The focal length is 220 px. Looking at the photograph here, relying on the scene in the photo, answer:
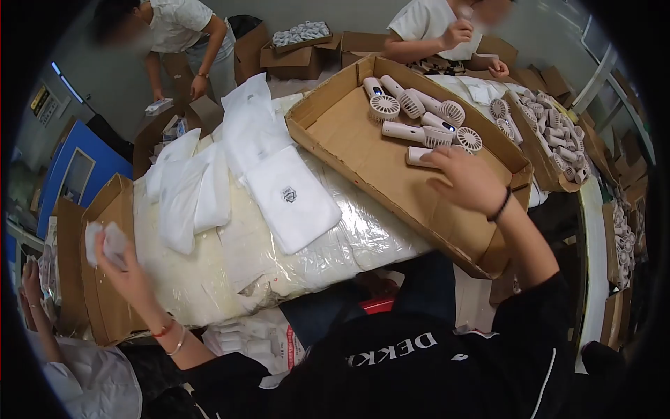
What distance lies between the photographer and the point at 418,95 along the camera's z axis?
0.392 meters

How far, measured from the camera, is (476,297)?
96.5 cm

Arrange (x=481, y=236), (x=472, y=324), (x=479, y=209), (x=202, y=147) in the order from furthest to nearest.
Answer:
(x=472, y=324), (x=202, y=147), (x=481, y=236), (x=479, y=209)

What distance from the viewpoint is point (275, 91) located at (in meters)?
1.619

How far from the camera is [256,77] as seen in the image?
419 mm

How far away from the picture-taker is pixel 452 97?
364 mm

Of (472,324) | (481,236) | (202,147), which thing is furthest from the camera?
(472,324)

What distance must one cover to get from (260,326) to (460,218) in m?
0.983

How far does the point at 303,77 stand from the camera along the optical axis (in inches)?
62.57

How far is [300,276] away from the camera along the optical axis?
34.4cm

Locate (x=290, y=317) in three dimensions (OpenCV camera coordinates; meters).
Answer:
(-0.122, 0.268, 0.541)

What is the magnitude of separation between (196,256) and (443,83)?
2.489ft

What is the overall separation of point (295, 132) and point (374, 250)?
251 millimetres

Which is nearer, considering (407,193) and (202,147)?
(407,193)

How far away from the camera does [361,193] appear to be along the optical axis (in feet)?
1.241

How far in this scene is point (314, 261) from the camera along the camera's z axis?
353 millimetres

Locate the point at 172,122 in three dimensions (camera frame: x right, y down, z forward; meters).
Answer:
(-0.977, -0.587, 0.919)

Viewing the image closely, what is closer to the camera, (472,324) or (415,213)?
(415,213)

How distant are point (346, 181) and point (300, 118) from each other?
0.510ft

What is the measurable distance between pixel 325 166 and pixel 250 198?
0.154 m

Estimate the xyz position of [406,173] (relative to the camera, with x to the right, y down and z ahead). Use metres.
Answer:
(0.137, -0.088, 0.381)

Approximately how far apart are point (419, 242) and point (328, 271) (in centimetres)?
16.1

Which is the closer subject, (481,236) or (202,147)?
(481,236)
